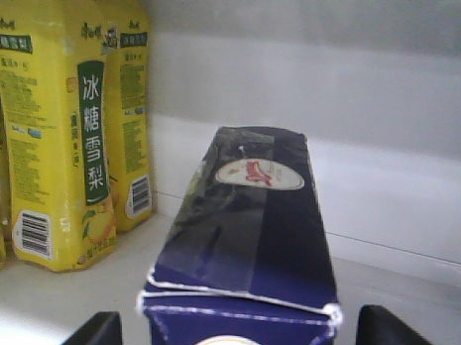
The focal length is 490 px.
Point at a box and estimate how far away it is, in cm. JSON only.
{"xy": [239, 302], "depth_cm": 10.0}
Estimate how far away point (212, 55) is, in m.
0.368
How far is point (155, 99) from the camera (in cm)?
39.6
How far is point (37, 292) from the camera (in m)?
0.311
